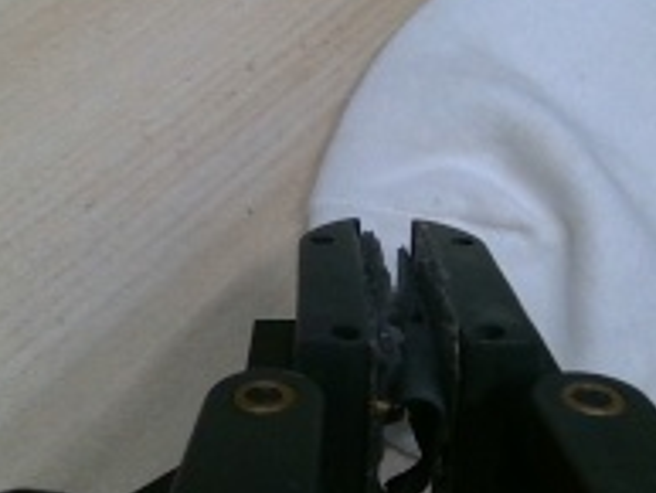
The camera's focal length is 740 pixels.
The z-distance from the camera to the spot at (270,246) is 120 mm.
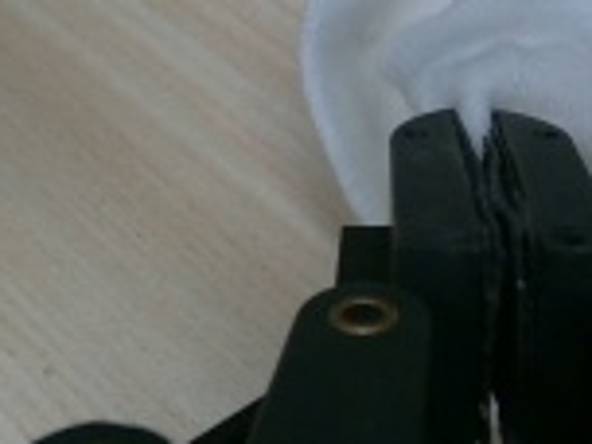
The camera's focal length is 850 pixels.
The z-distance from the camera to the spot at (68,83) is 147 mm.
